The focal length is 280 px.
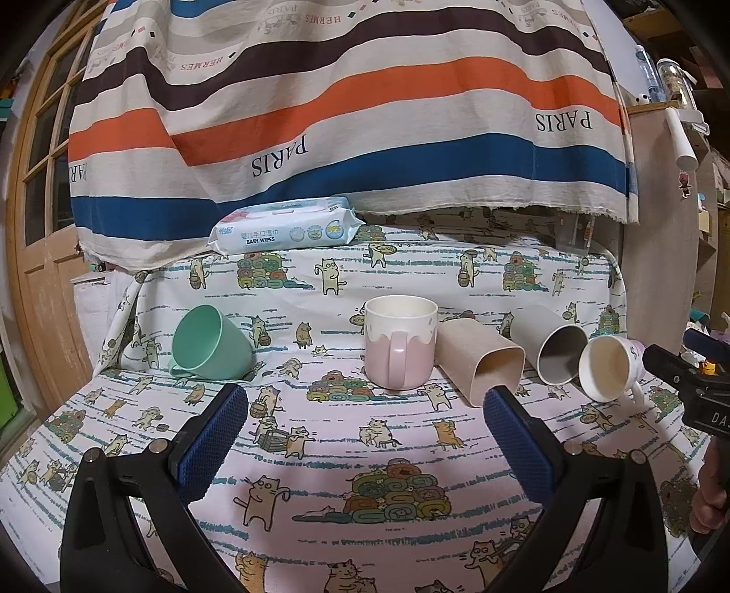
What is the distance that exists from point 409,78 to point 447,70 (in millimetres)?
62

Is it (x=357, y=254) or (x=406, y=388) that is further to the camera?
(x=357, y=254)

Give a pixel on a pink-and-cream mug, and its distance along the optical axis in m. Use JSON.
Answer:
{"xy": [398, 347], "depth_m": 0.279}

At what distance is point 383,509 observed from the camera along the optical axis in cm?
15.8

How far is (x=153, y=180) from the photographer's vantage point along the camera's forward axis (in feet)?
0.952

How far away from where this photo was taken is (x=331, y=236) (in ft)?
1.189

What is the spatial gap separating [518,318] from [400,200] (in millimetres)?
254

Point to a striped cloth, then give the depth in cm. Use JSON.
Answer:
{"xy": [346, 114], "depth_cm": 35.9}

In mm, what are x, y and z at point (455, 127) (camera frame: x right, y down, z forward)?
(137, -266, 343)

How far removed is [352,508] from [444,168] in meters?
0.434

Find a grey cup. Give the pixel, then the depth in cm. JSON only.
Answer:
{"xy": [552, 349], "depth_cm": 34.1}

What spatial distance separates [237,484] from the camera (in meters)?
0.170

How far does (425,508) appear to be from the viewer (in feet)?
0.510

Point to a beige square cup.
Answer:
(482, 362)

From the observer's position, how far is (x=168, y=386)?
0.292 meters

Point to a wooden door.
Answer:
(32, 228)

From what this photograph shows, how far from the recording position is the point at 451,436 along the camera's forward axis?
229mm

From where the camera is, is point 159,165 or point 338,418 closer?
point 338,418

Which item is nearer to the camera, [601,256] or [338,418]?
[338,418]

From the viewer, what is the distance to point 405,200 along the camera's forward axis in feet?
1.361

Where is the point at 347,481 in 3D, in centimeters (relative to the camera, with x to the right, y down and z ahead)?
(-1.2, 13.5, 18.5)

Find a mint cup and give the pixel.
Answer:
(208, 344)

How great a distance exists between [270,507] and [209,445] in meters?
0.129
